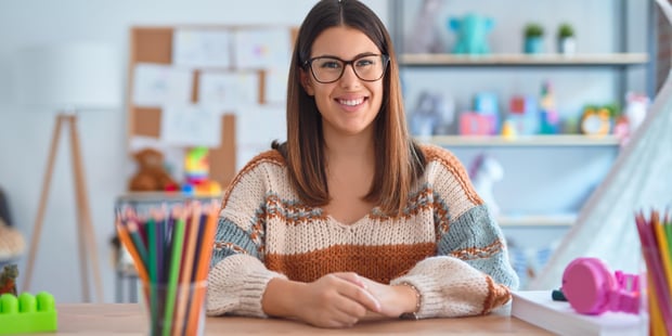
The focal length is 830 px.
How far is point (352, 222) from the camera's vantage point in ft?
4.85

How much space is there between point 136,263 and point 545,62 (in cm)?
345

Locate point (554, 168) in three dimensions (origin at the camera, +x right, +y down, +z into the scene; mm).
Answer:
(1100, 3, 4184)

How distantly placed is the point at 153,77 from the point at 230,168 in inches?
23.7

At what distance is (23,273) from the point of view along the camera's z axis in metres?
4.05

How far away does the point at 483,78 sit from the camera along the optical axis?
13.7 feet

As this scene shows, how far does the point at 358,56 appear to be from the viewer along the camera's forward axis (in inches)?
55.7

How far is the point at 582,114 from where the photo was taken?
4.11 meters

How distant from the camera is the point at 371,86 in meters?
1.42

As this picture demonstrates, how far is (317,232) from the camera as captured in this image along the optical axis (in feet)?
4.81

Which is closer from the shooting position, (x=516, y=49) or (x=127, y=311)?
(x=127, y=311)

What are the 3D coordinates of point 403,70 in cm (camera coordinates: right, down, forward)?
(34, -48, 414)

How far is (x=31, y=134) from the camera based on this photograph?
419cm

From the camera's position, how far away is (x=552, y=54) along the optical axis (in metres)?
4.11

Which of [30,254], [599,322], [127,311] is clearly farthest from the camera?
[30,254]

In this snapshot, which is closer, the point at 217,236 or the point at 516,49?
the point at 217,236

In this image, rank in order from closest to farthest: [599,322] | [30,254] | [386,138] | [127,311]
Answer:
[599,322]
[127,311]
[386,138]
[30,254]

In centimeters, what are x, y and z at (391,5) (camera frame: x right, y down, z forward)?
(28, -81, 416)

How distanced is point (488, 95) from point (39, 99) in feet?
6.97

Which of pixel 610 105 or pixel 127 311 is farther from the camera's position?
pixel 610 105

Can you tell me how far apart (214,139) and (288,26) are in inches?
27.1

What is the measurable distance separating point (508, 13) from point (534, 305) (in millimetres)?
3291

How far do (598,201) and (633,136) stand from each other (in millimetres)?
229
